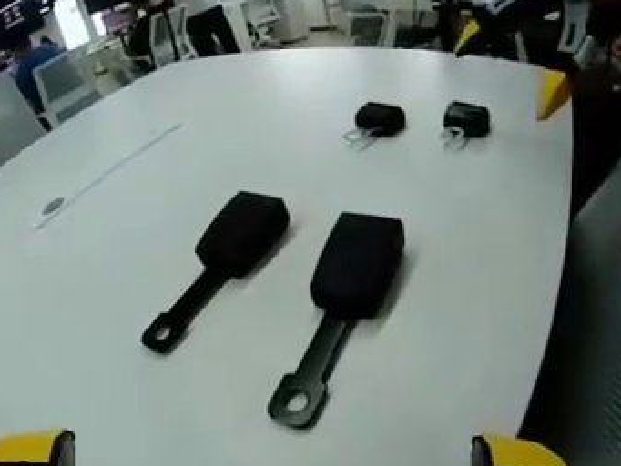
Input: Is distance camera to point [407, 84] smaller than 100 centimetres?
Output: Yep.
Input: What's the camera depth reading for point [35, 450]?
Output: 6.9 centimetres.
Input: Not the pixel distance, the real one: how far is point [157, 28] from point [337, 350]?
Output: 270.4 centimetres.
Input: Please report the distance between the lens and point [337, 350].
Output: 22.8 centimetres.
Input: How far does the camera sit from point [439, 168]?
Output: 35.7 centimetres.
